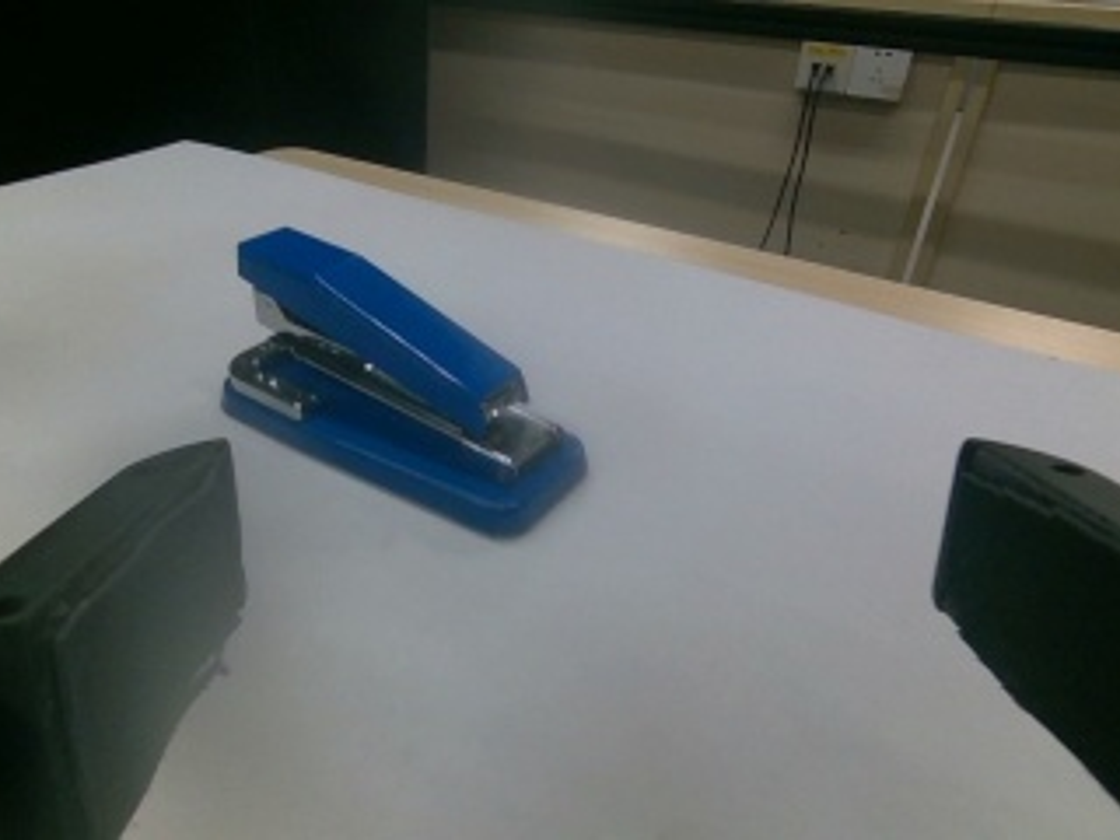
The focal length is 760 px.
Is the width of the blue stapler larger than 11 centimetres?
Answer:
nope
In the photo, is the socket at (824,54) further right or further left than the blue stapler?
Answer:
right
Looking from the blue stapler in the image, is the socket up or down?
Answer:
up
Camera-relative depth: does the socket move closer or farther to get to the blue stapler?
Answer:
closer
